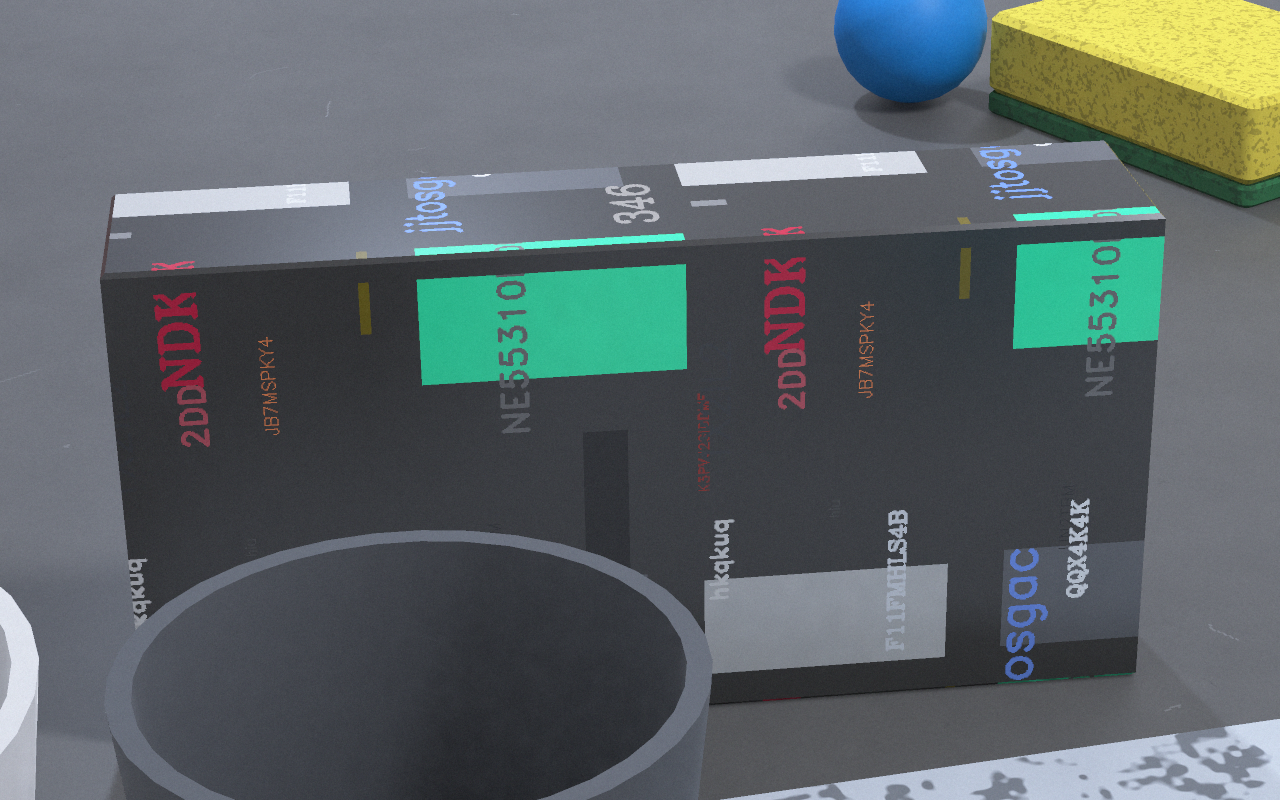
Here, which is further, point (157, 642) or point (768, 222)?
point (768, 222)

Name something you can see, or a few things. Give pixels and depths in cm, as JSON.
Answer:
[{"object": "box", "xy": [676, 394], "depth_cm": 49.0}]

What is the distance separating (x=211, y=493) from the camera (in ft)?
1.599

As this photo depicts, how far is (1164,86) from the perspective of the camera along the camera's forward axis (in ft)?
2.446

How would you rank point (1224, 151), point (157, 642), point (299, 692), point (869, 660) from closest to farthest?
point (157, 642) → point (299, 692) → point (869, 660) → point (1224, 151)

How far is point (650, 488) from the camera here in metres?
0.497

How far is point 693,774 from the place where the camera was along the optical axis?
1.072 ft

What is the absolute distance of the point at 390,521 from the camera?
1.619 feet

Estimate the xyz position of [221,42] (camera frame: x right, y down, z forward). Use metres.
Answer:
(-0.127, -0.108, 0.874)

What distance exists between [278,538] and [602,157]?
303mm

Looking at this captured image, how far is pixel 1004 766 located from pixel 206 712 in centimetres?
18.6

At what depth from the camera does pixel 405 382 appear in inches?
19.01

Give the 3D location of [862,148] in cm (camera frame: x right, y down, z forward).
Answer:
(6.0, -6.8, 78.0)

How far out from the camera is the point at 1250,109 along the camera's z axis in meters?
0.724

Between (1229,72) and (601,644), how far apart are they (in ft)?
1.420

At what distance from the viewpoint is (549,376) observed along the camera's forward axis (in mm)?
485

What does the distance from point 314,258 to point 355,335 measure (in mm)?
15

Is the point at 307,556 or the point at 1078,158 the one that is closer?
the point at 307,556
